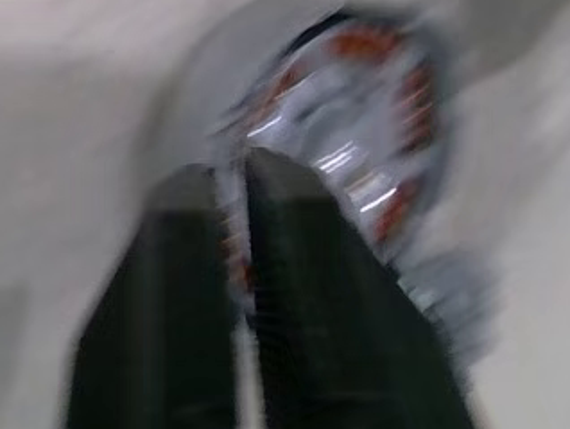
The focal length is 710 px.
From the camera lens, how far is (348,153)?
189 mm

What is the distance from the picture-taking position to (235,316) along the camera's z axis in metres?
0.070

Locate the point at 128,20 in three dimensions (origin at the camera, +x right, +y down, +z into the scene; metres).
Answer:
(-0.034, -0.042, 0.149)

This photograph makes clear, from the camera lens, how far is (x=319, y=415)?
65 mm

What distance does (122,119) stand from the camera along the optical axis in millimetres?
156

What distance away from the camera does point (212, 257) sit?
7.5 cm

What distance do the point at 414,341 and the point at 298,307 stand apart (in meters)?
0.011

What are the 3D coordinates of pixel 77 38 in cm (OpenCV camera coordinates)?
(-4.4, -3.7, 14.4)

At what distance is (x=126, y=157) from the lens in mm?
160

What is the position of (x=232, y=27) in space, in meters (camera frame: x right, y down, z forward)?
(-0.013, -0.045, 0.167)

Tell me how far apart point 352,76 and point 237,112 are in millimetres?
38

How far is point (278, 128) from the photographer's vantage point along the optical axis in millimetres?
175

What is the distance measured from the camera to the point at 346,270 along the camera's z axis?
0.074 meters

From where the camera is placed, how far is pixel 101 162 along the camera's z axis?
15.7 cm
